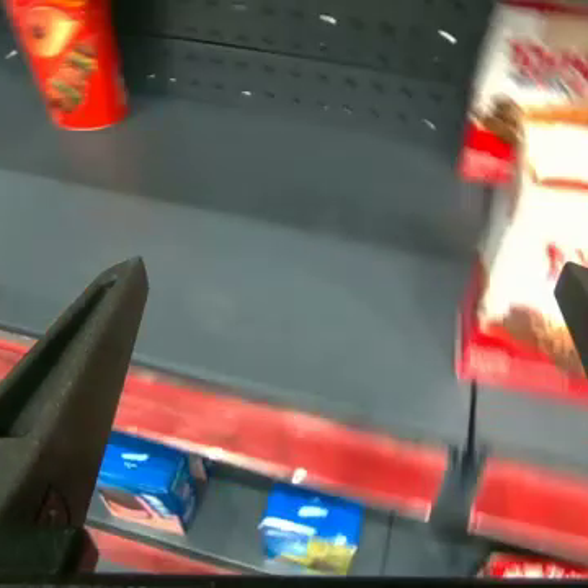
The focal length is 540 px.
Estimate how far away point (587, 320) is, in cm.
11.0
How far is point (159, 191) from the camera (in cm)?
41.4
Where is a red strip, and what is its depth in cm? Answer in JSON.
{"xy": [361, 464], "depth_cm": 29.6}
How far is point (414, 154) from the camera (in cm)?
46.1
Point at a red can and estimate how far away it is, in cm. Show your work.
Position in the image: (64, 26)
Edge pixels: (31, 68), (117, 52)
Size in pixels = sqrt((117 - 31)**2 + (68 - 52)**2) = 87 px
Real size ~ 6.9 cm
Distance from the camera = focal length * real size / size in pixels = 540 * 6.9 / 87 = 42.8 cm
